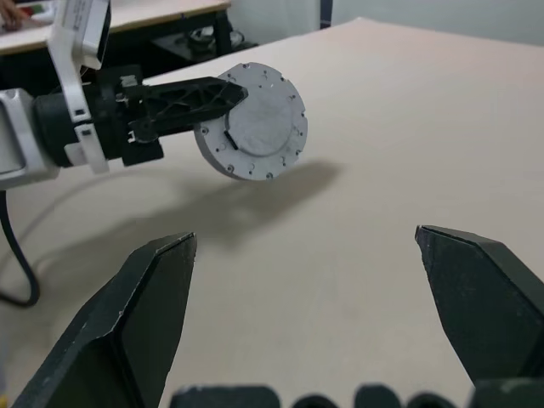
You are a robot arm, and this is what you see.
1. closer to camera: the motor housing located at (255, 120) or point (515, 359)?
The nearer one is point (515, 359).
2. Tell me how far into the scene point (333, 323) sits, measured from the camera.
7.8 inches from the camera.
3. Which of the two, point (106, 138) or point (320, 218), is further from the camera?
I'd go with point (320, 218).
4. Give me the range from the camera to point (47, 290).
That's 9.0 inches.
